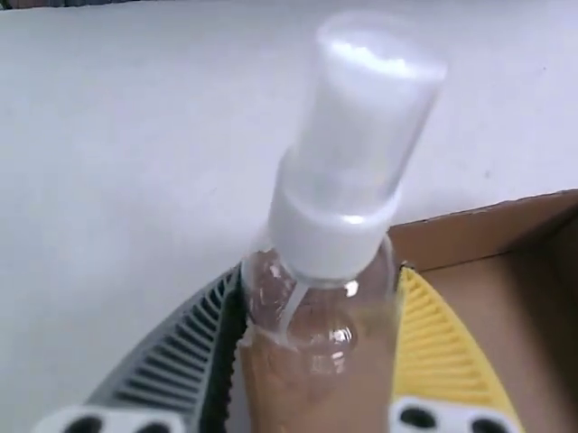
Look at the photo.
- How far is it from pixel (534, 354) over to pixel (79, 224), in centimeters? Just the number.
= 23.8
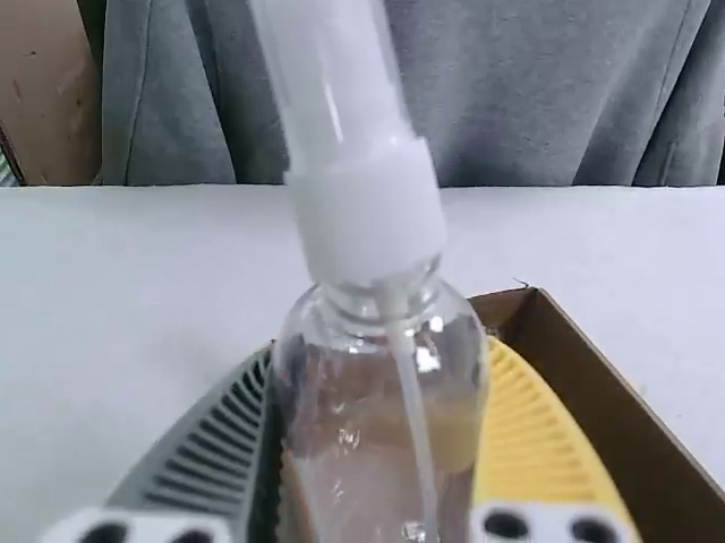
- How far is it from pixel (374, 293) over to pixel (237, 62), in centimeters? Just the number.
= 36.3
